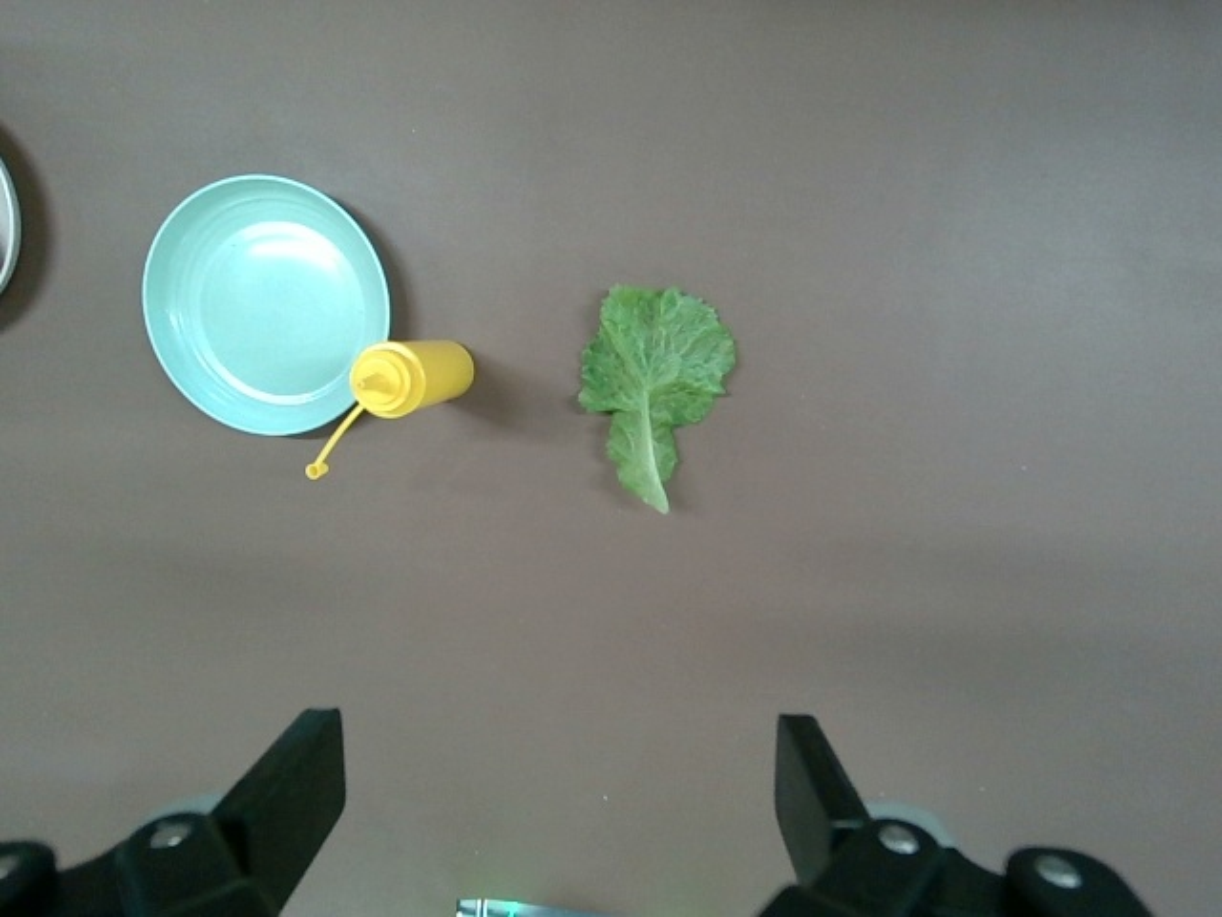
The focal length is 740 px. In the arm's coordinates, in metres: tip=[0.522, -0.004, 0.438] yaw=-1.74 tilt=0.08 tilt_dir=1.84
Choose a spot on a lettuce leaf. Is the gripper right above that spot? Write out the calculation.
Lettuce leaf: pixel (655, 373)
Where the gripper would land: (634, 458)
Gap right in the image ≈ 0.016 m
Gap up in the image ≈ 0.066 m
Image right, in the arm's axes = (cos(yaw), sin(yaw)) = (cos(-1.74), sin(-1.74)) = (-0.168, -0.986)
Image up, in the arm's axes = (-sin(yaw), cos(yaw)) = (0.986, -0.168)
Move = gap right × image right + gap up × image up = 0.016 × (-0.168, -0.986) + 0.066 × (0.986, -0.168) = (0.062, -0.027) m
Target = tip + move = (0.522, -0.004) + (0.062, -0.027) = (0.584, -0.031) m
Distance to move = √(0.062² + (-0.027)²) = 0.068 m
Lined up (within 0.02 m)? 0.068 ≥ 0.02, so no
